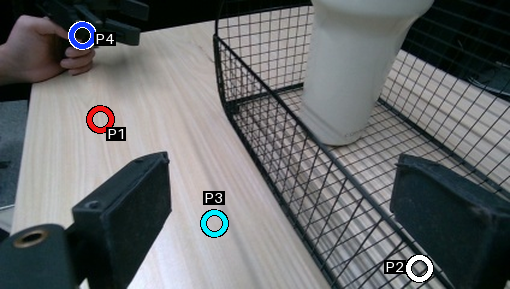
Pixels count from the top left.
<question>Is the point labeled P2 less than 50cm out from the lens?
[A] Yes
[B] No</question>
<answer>A</answer>
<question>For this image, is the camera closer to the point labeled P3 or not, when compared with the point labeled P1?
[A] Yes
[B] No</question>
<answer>A</answer>
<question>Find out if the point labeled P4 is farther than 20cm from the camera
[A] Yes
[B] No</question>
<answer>A</answer>
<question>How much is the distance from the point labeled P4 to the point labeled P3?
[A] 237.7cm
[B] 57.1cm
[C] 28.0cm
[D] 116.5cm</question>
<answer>C</answer>
